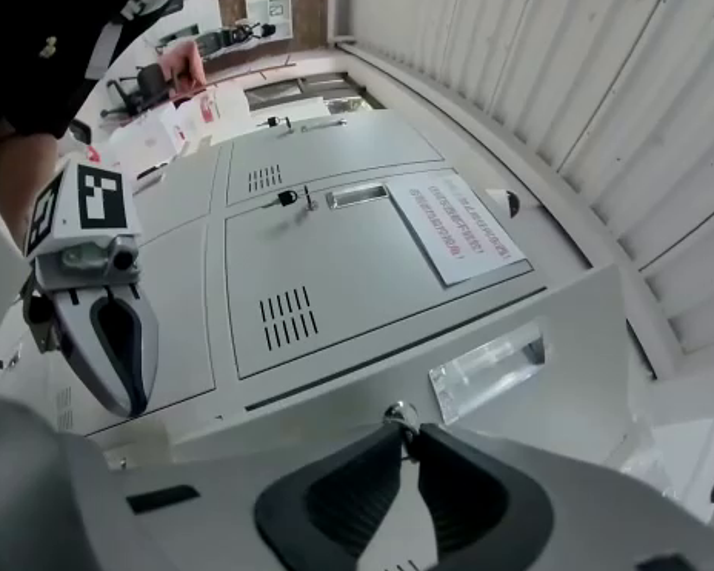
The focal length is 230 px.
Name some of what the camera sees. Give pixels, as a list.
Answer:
- key [399,417]

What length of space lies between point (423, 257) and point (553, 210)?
46.98 inches

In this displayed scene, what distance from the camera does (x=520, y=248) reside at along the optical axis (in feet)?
1.02

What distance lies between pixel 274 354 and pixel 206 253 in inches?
8.07

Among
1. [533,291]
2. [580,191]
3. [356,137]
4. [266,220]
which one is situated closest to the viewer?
[533,291]

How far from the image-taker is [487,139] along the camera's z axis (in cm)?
126.4

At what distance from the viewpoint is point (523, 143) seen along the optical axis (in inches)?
45.77

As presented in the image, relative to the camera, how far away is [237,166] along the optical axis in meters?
0.46

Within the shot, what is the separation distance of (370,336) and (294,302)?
0.10 m

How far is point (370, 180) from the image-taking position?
0.40 metres

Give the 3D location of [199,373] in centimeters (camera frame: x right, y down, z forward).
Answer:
(-19.2, 9.7, 25.0)

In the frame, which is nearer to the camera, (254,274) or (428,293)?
(428,293)

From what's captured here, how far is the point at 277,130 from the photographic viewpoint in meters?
0.53

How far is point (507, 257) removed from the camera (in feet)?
0.99

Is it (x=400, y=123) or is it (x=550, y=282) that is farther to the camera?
(x=400, y=123)

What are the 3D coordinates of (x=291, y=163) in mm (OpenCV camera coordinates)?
(-133, -237, 444)

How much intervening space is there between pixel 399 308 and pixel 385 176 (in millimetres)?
263

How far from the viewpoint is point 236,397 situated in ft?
0.77
